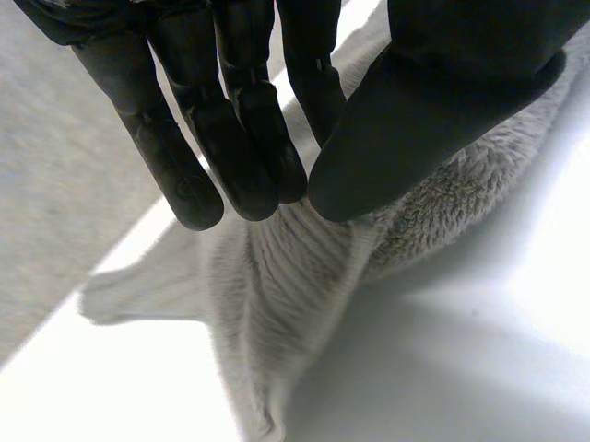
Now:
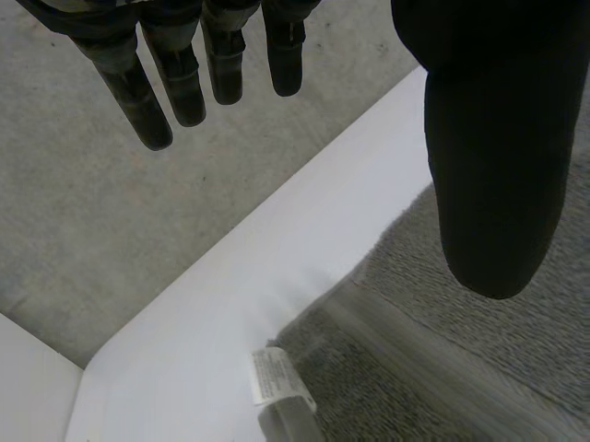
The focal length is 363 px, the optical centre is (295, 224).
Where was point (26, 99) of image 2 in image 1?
out of view
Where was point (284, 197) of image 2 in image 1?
[151, 219]
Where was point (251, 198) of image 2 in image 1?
[116, 226]
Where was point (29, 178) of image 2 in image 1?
out of view
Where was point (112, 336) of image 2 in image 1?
out of view
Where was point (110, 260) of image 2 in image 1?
out of view
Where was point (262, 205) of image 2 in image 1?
[130, 233]
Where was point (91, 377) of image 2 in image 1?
out of view
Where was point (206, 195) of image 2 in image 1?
[59, 230]
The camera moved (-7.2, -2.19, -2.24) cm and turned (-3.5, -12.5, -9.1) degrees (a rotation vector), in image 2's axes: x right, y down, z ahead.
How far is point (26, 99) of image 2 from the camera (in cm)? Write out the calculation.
Same point in image 1: out of view, so can't triangulate
Depth by eye ≈ 50.1 cm
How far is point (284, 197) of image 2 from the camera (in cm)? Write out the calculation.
Same point in image 1: (151, 219)
Lens distortion: small
With the camera's turn undone = (151, 219) rotated by (3.5, 12.5, 9.1) degrees = (240, 182)
Disparity in x = 240 - 284 = -44 px
Pixels from centre = 240 - 295 = -55 px
Depth = (focal length · move right - pixels from centre · move ahead) / disparity = (363 · (-7.2) - (-55) · (-2.24)) / (-44) = (-2613.6 - 123.2) / (-44) = -2736.8 / (-44) = 62.2 cm
